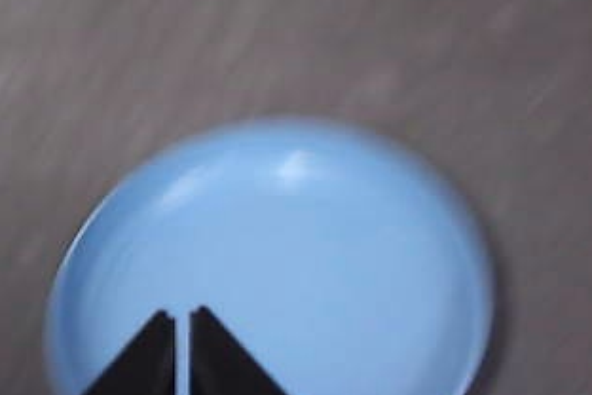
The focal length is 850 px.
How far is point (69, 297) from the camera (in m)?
0.424
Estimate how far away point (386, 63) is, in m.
0.503
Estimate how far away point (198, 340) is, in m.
0.111
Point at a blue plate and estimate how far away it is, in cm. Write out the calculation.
Location: (325, 240)
Edges: (47, 339), (490, 273)
Apparent span = √((490 − 47)² + (339 − 273)²) = 448 px
Actual span ≈ 20.5 cm
Distance from the camera = focal length × actual span / apparent span = 850 × 20.5 / 448 = 38.9 cm
